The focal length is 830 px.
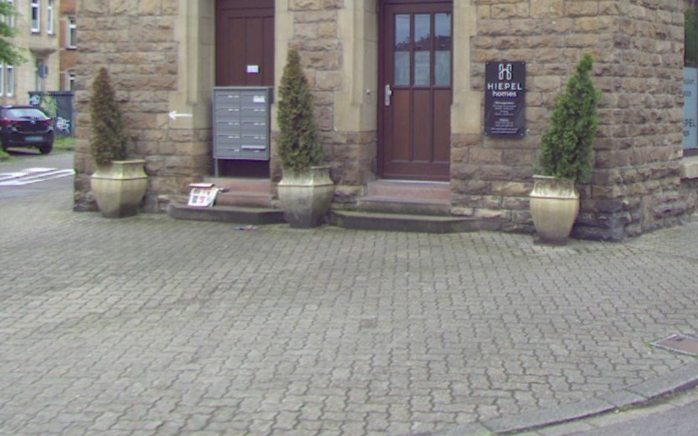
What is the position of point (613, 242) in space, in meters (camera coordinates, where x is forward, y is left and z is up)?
(8.51, -2.74, -0.25)

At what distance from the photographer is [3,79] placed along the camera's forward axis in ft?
153

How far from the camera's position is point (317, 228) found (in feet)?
31.1

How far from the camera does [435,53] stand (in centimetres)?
984

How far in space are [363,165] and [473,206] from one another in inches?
55.7

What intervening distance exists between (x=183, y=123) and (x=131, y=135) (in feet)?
2.54

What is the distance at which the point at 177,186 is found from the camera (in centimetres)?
1067

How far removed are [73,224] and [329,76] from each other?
11.3 feet

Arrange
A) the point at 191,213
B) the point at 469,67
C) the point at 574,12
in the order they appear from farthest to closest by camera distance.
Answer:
the point at 191,213, the point at 469,67, the point at 574,12

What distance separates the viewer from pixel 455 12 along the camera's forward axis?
9060 millimetres

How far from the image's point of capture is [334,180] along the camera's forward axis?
9769 mm

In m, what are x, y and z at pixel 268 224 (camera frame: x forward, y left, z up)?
(9.81, 0.91, -0.07)

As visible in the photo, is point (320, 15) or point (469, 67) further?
point (320, 15)

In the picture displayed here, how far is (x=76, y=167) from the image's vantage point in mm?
11213

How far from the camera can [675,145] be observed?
30.9 feet

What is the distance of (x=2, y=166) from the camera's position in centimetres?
2169

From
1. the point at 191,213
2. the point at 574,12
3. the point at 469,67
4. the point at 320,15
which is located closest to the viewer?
the point at 574,12

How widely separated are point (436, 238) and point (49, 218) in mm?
5032

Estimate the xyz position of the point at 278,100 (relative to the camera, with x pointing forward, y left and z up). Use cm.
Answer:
(935, 79, 128)

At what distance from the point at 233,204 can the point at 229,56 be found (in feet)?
6.27

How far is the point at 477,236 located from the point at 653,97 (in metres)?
2.51

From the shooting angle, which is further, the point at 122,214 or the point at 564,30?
the point at 122,214

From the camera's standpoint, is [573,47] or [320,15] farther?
[320,15]
